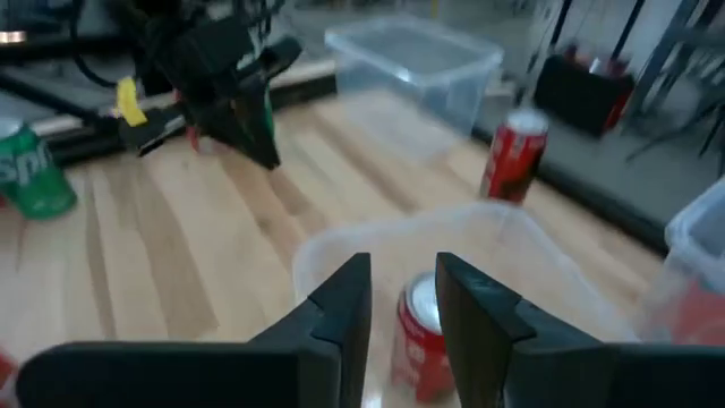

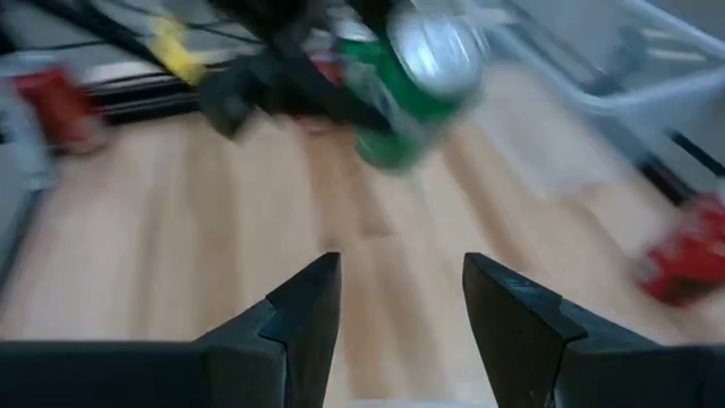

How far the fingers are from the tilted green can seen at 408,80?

0.121 metres

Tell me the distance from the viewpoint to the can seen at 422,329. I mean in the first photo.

0.243 metres

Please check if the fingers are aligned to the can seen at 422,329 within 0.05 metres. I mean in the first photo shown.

no

